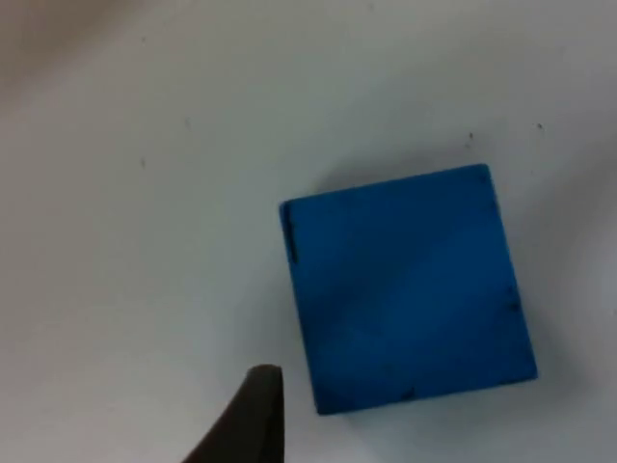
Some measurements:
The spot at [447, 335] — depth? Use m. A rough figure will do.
The camera is 0.13 meters from the spot at [447, 335].

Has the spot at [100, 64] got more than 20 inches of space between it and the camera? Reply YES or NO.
NO

